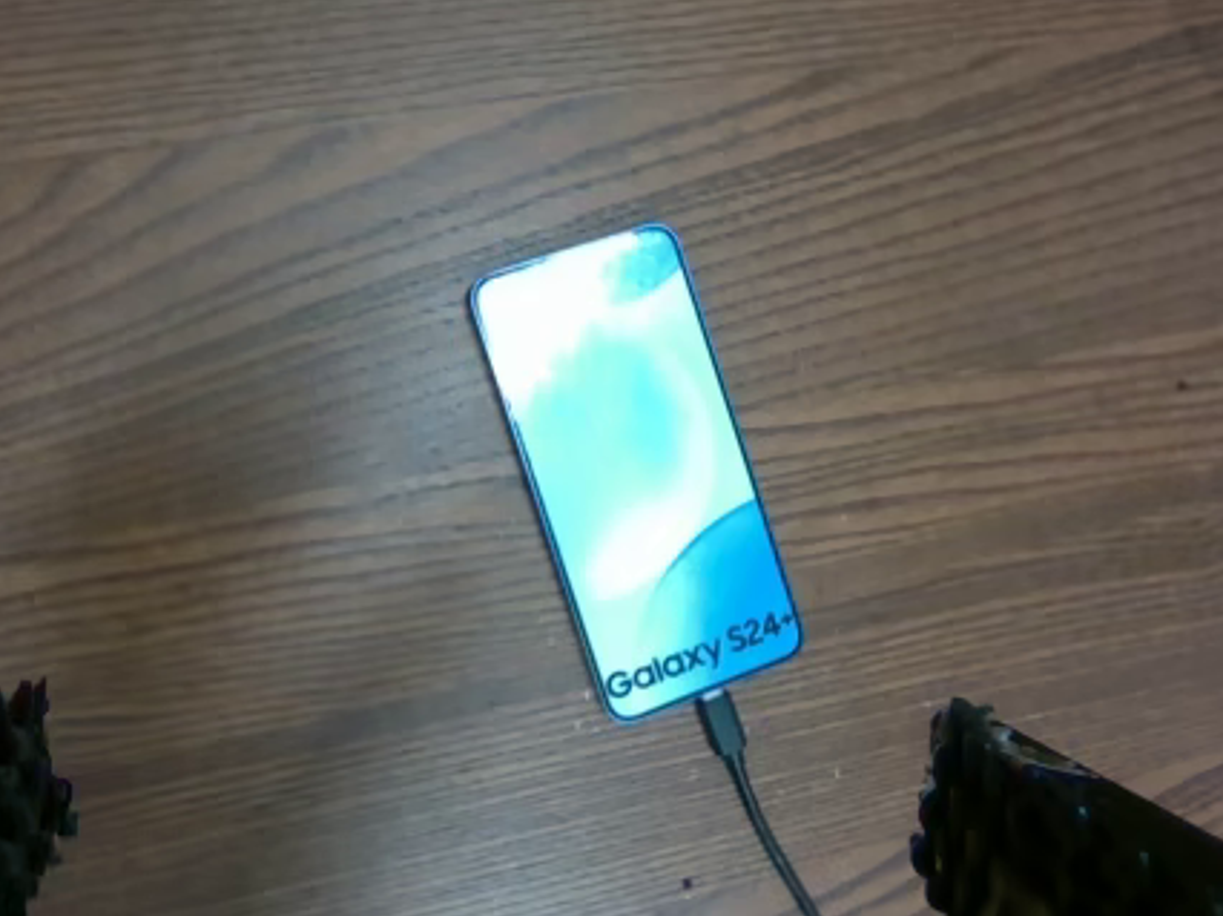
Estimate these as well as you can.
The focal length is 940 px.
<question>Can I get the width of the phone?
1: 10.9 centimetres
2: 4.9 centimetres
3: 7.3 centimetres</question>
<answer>3</answer>
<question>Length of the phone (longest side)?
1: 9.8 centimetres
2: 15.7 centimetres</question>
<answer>2</answer>
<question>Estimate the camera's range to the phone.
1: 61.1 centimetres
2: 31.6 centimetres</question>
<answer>2</answer>
